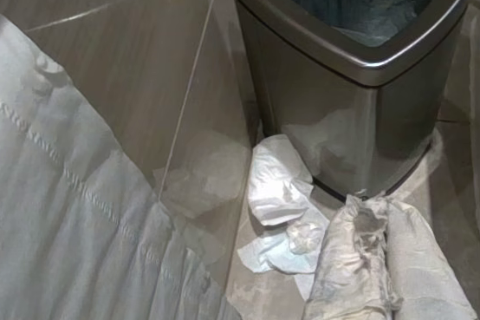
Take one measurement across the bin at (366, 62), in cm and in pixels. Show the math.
Real size ≈ 21.8 cm
Edges: (250, 62), (450, 62)
Size in the image = 450 - 250 = 200 px
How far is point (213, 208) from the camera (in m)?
0.649
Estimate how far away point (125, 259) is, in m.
0.217
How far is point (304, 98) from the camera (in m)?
0.620
